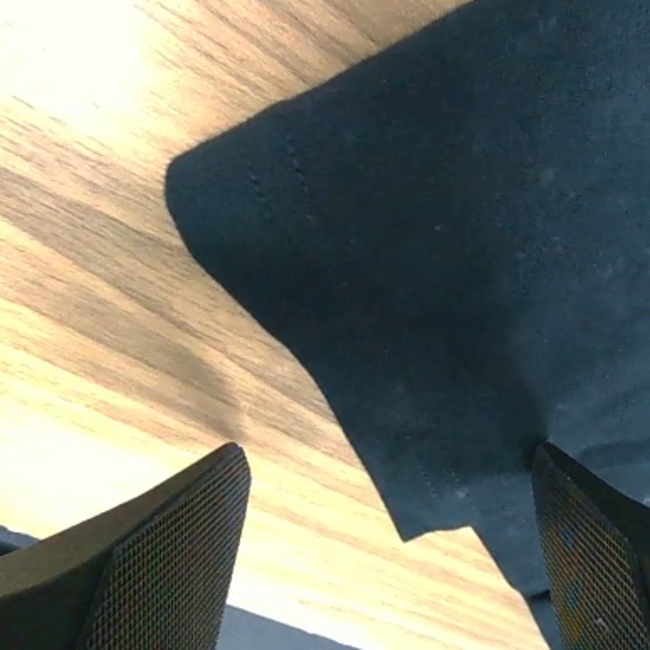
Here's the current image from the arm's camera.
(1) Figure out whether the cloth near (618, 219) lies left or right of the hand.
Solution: Right.
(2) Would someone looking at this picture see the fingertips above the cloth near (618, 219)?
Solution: No.
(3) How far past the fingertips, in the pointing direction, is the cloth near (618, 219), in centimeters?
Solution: 1.0 centimeters.
